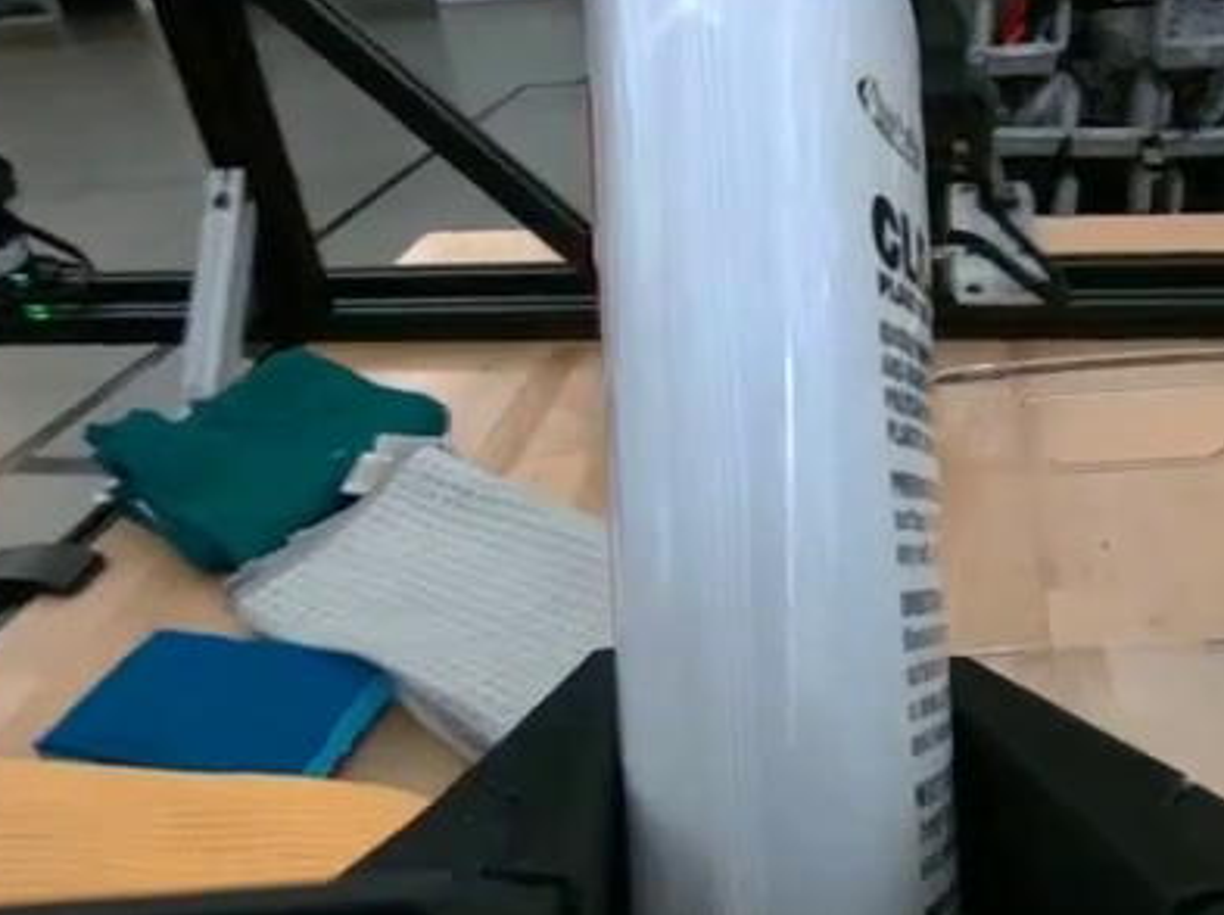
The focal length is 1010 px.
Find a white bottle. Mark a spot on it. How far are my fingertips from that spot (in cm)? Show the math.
Where the fingertips would meet: at (802, 695), depth: about 10.9 cm
White bottle: at (752, 51), depth: about 8.1 cm
Forward = object depth - fingertip depth = 8.1 - 10.9 = -2.8 cm
Right of the fingertips: about -0.7 cm
Down from the fingertips: about -5.7 cm
Straight-line distance = sqrt(forward^2 + right^2 + down^2) = sqrt((-2.8)^2 + (-0.7)^2 + (-5.7)^2) = 6.4 cm
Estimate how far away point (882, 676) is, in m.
0.08
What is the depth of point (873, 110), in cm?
8.7
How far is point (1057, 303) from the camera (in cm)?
54.2
